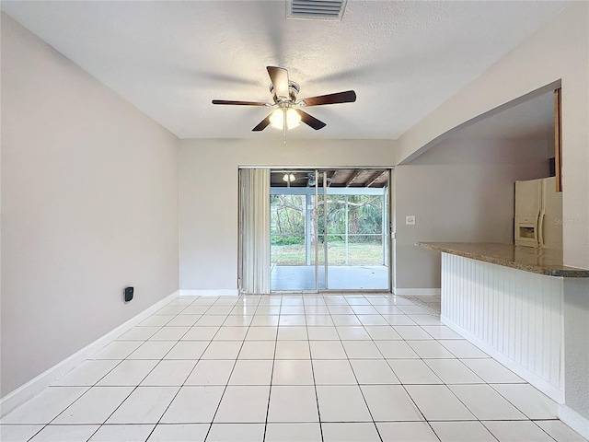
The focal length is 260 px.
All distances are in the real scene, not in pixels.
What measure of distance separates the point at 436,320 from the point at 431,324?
0.15m

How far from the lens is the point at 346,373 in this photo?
6.72 ft

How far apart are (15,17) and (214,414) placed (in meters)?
2.78

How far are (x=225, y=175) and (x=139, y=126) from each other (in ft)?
4.41

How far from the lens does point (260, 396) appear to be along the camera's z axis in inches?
70.2

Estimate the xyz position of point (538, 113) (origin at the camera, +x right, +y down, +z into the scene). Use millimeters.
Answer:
(2872, -1260, 3094)

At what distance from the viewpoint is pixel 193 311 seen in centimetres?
344

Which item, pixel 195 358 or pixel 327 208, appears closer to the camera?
pixel 195 358

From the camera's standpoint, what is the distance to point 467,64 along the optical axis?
212 cm

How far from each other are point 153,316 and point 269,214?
2101 millimetres

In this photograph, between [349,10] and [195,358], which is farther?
[195,358]

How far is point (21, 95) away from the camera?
1.71 m

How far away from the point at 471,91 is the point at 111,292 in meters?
3.87

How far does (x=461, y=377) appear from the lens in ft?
6.61

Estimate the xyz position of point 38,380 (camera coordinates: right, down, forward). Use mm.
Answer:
(-1771, 1104, 1819)

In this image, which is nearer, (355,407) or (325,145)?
(355,407)

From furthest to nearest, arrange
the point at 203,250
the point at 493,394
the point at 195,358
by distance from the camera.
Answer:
the point at 203,250 → the point at 195,358 → the point at 493,394

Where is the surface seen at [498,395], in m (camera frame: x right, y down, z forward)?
(1.40, 1.20, 1.81)

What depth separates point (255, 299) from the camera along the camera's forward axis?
3973mm

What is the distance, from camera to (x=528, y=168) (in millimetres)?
4117

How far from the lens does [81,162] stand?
2199 millimetres

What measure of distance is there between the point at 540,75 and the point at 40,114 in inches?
133

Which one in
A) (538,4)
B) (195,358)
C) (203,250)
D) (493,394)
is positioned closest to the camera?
(538,4)
